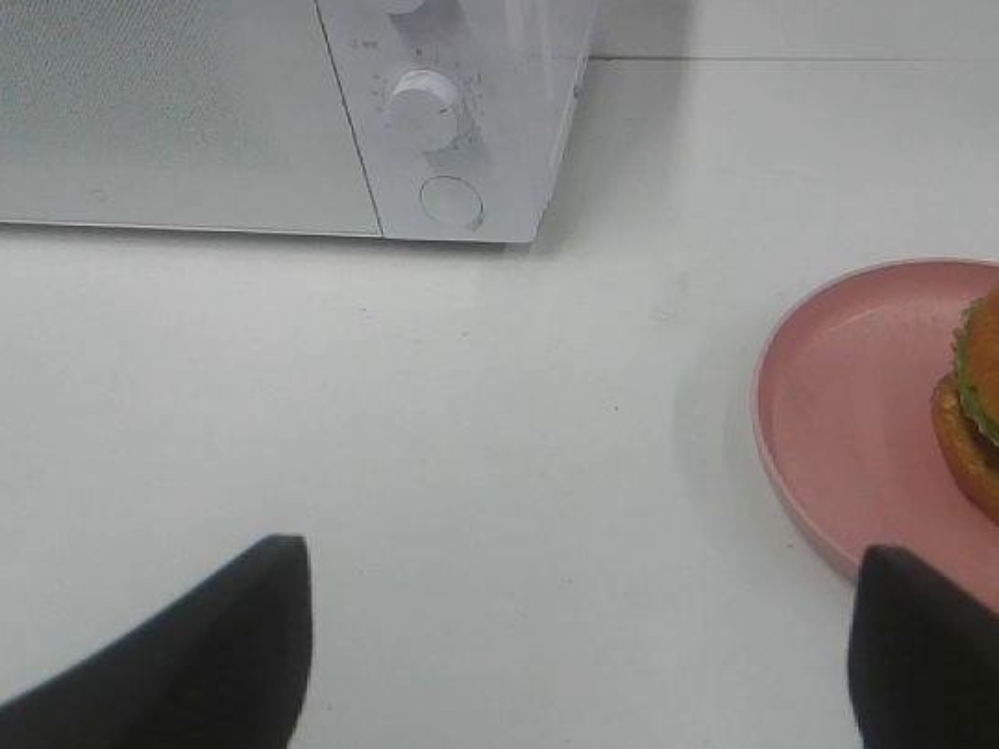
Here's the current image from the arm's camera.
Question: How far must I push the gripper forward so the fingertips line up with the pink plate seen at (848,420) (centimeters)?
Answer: Approx. 30.1 cm.

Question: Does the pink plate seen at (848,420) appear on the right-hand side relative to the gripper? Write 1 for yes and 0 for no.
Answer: 1

